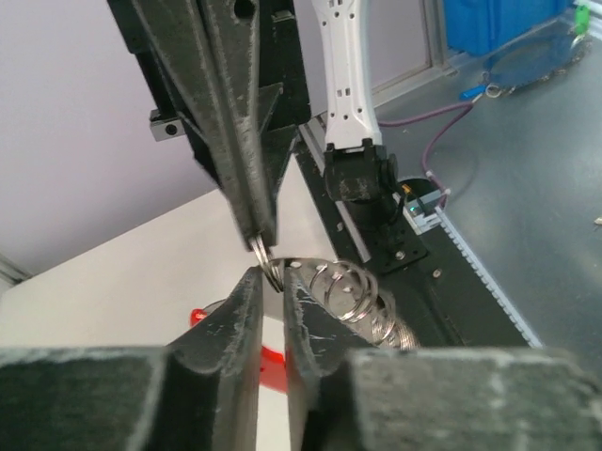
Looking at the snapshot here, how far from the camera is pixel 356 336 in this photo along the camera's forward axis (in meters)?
0.085

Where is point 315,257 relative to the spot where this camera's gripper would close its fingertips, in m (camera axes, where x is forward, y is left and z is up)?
(0.467, -0.032, -0.031)

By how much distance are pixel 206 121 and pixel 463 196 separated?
0.522 m

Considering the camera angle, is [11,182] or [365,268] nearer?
[365,268]

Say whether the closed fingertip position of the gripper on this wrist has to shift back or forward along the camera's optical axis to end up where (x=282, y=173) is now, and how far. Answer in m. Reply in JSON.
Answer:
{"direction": "forward", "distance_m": 0.024}

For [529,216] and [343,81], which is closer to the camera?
[343,81]

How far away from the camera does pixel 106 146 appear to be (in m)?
0.754

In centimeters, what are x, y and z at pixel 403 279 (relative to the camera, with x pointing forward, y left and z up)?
(53.9, -13.3, -7.1)

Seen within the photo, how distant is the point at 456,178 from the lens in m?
0.613

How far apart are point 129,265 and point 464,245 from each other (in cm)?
58.3

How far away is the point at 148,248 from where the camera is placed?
0.763 metres

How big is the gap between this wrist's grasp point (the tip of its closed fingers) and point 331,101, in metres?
0.392

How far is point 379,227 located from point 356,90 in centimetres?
19.8

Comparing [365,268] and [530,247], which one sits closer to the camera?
[530,247]

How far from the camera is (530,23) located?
0.755 metres

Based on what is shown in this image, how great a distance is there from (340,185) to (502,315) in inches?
9.35

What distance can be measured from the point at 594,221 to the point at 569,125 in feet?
0.585

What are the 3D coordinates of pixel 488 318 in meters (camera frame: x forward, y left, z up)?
(0.472, -0.213, -0.106)

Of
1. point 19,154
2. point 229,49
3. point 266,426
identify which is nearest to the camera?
point 229,49

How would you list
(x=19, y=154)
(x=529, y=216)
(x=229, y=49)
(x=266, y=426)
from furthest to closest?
(x=19, y=154) → (x=529, y=216) → (x=266, y=426) → (x=229, y=49)

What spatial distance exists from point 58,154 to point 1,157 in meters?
0.099

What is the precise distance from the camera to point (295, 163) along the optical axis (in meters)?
0.774

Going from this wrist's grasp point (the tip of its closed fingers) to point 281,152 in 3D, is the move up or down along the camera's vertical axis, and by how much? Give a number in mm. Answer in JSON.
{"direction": "up", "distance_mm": 50}

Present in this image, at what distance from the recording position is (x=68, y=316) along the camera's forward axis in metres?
0.722

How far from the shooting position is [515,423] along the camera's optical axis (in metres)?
0.031

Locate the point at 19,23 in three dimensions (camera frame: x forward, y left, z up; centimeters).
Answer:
(58.6, 42.9, 30.9)

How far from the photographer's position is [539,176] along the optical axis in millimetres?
567
